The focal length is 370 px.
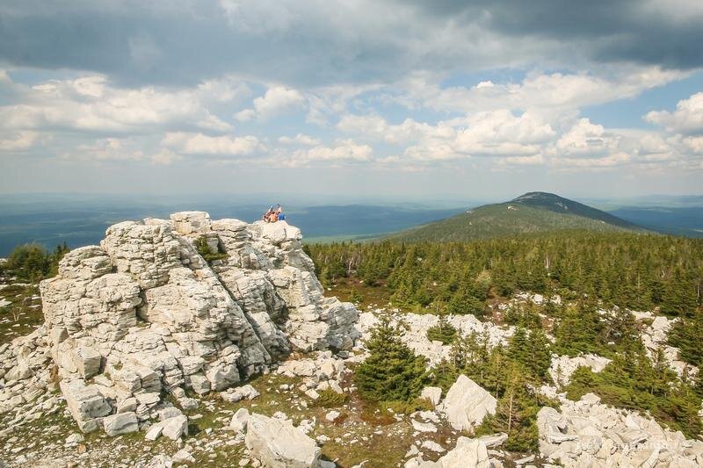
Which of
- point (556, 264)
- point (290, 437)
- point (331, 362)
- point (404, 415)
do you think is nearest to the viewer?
point (290, 437)

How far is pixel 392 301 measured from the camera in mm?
62375

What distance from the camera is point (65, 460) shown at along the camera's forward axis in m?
18.4

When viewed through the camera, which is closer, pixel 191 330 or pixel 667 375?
pixel 191 330

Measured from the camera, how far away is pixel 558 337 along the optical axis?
155 feet

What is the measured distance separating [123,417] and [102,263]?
12.7 m

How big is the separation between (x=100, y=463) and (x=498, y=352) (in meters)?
30.7

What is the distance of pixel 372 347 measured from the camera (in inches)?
1136

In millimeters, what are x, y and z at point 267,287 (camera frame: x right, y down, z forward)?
(-7945, 5075, 35156)

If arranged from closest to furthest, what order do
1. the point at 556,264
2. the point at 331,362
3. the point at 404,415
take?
the point at 404,415 < the point at 331,362 < the point at 556,264

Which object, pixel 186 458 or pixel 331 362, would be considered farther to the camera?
pixel 331 362

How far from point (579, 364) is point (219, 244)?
132 ft

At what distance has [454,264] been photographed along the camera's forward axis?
74.9 metres

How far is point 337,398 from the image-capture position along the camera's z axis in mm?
26797

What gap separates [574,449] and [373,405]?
12564 millimetres

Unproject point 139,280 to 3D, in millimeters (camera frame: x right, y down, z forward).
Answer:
(-16154, 3545, 28266)

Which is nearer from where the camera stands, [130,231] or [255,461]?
[255,461]

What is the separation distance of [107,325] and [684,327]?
207 feet

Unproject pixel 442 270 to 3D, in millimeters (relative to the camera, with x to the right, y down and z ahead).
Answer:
(18538, 7343, 75688)

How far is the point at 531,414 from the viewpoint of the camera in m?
22.9

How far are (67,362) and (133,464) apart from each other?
11.2 metres

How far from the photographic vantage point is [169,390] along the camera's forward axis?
79.3ft

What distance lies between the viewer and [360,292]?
71.1 metres
